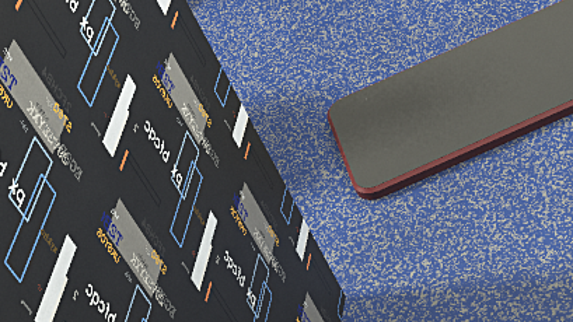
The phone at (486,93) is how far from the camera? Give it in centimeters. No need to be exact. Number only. 67
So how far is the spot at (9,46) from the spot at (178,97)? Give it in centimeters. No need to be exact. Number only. 11
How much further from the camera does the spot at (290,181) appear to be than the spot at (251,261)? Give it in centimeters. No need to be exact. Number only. 16
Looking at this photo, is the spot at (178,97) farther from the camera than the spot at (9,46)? Yes
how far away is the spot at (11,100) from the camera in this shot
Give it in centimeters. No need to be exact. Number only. 39
